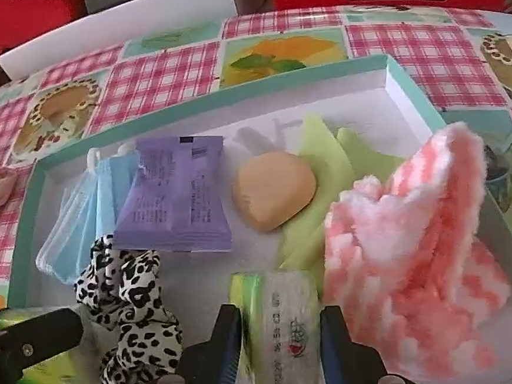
Q1. If you nudge a selection box from the purple sachet at (175, 199) to the peach sponge on this image using arrow keys, do you press right or left?
A1. right

Q2. Putting the purple sachet at (175, 199) and the peach sponge in a lunchbox without changing their sideways order in the image, on which side does the peach sponge end up: left or right?
A2. right

